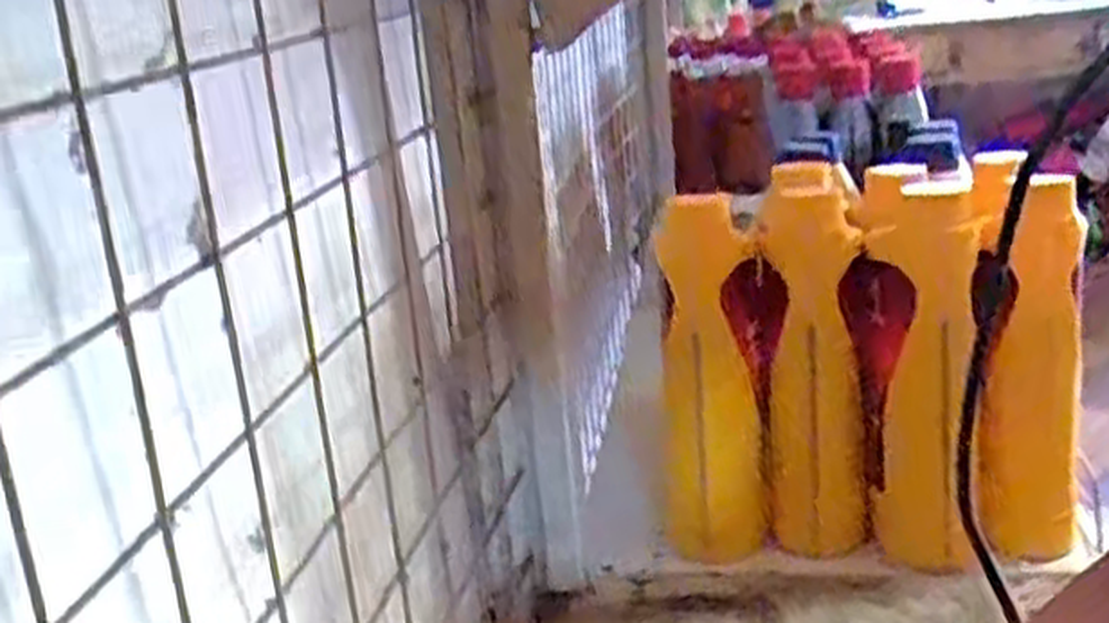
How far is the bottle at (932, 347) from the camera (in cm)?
78.4
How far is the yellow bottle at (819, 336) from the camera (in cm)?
79.8
